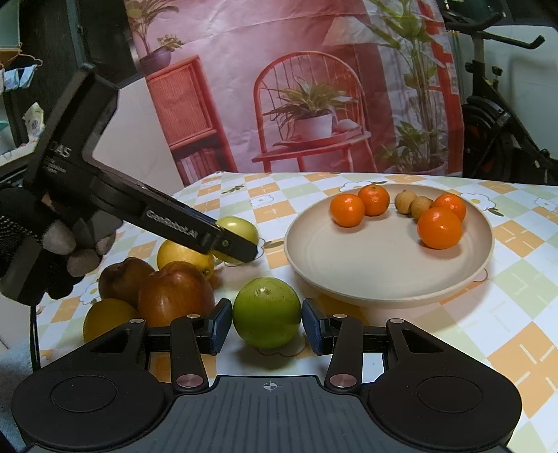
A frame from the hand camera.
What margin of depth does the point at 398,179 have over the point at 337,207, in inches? The depth gap between the point at 337,207 and the farther point at 398,179 is 3.7 inches.
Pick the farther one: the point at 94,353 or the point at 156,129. Seen from the camera, of the point at 94,353 and the point at 156,129 the further one is the point at 156,129.
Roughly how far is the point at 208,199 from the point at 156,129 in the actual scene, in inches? Straight-line distance, the point at 208,199 to the point at 156,129: 32.2 inches.
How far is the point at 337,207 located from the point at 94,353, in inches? The point at 337,207 and the point at 94,353 are 9.9 inches apart.
